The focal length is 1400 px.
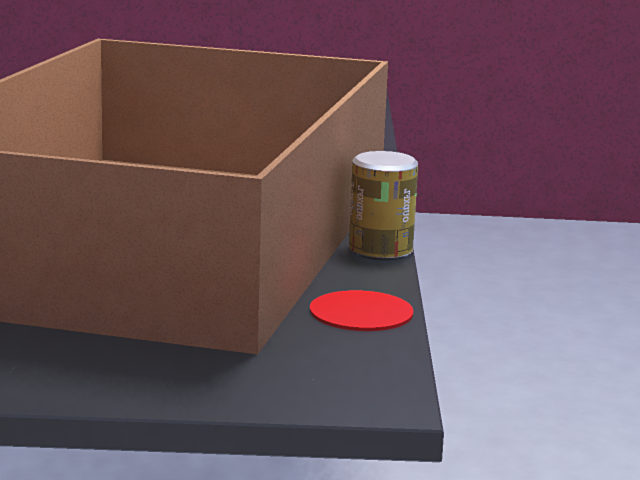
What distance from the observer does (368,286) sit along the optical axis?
58.96 inches

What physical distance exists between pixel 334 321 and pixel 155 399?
24.4 cm

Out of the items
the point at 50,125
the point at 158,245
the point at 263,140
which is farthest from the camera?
the point at 263,140

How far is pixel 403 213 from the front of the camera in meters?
1.568

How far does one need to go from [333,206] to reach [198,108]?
1.264 feet

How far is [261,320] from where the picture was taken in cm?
131.0

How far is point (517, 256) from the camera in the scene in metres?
4.036

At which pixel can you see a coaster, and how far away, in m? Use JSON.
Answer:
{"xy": [361, 310], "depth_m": 1.417}

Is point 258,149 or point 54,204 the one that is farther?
point 258,149

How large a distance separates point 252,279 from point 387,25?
3041 millimetres

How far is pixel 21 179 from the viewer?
1.314m

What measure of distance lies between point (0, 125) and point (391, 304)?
0.518 metres

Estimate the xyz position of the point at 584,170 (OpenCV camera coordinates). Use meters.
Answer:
(0.820, -0.216, 4.348)

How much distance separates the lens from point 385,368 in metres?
1.289

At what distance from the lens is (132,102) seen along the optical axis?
1.906 m

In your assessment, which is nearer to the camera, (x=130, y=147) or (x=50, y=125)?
(x=50, y=125)

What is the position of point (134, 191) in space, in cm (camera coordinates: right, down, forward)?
(-17.1, -4.5, 129.0)

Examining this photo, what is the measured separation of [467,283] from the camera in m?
3.801
